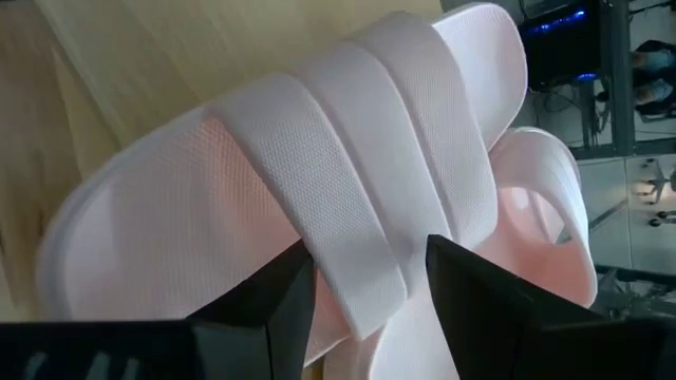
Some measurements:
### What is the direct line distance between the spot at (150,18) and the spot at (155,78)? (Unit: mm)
About 42 millimetres.

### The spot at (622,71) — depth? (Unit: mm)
About 2325 millimetres.

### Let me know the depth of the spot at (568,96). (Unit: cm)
About 279 centimetres.

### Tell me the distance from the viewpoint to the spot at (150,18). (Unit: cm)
About 24 centimetres.

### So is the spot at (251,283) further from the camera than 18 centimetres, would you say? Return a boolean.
False

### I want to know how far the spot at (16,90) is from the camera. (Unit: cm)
About 20 centimetres.

